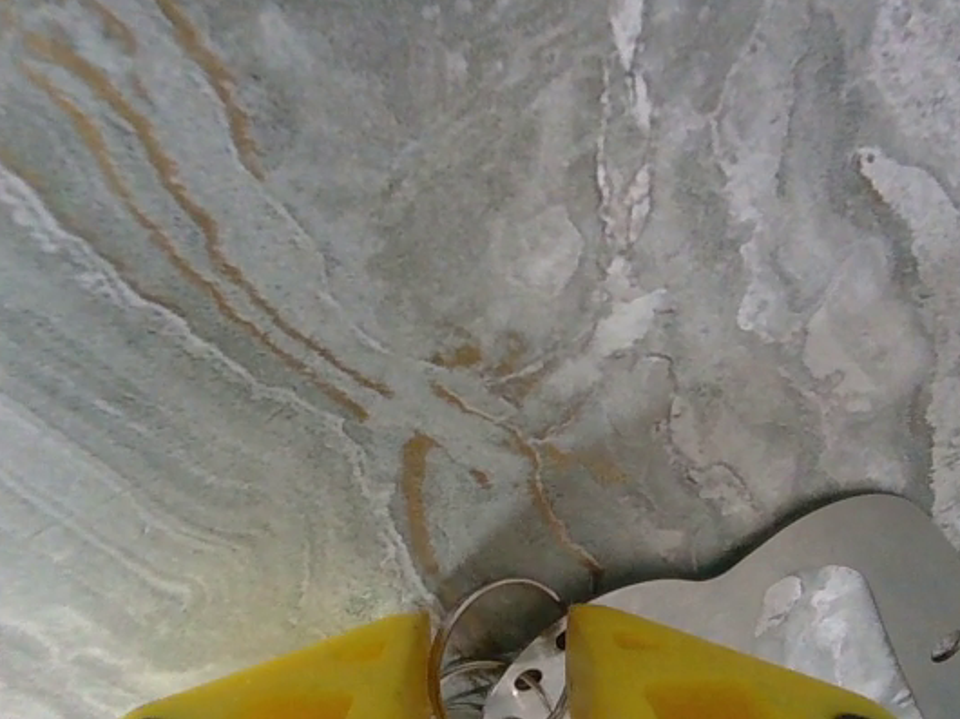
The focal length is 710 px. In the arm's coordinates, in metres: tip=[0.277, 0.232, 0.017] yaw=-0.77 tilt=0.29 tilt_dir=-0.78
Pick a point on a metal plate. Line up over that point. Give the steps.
Metal plate: at (879, 536)
Going straight down, the gripper lands at: (492, 622)
Error right in the picture: about 0.066 m
Error up in the picture: about -0.002 m
Picture right, in the arm's axes = (cos(yaw), sin(yaw)) = (cos(-0.77), sin(-0.77)) = (0.718, -0.696)
Picture up, in the arm's axes = (-sin(yaw), cos(yaw)) = (0.696, 0.718)
Move = error right * picture right + error up * picture up = 0.066 * (0.718, -0.696) + (-0.002) * (0.696, 0.718) = (0.046, -0.047) m
New position = tip + move = (0.277, 0.232) + (0.046, -0.047) = (0.323, 0.185) m
Length of the move = sqrt(0.046^2 + (-0.047)^2) = 0.066 m
Lined up before moving (within 0.02 m)? 0.066 >= 0.02, so no
